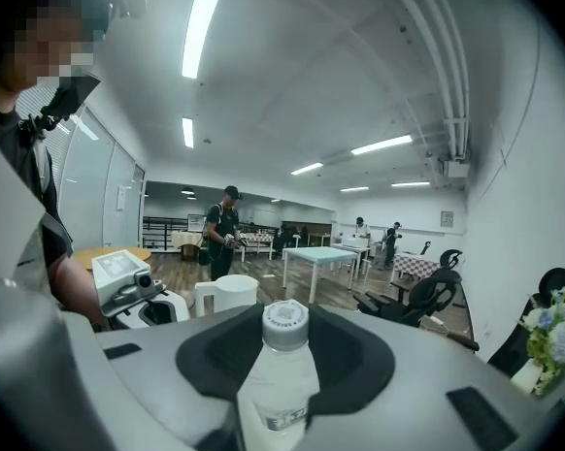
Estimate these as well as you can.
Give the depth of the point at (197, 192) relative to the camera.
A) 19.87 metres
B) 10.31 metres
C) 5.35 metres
C) 5.35 metres
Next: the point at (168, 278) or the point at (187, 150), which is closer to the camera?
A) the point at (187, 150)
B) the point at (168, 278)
B) the point at (168, 278)
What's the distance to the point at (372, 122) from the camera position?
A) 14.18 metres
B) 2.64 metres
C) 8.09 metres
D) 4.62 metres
B) 2.64 metres
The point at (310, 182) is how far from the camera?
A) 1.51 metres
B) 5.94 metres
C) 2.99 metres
B) 5.94 metres
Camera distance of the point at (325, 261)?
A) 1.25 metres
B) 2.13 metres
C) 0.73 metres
B) 2.13 metres
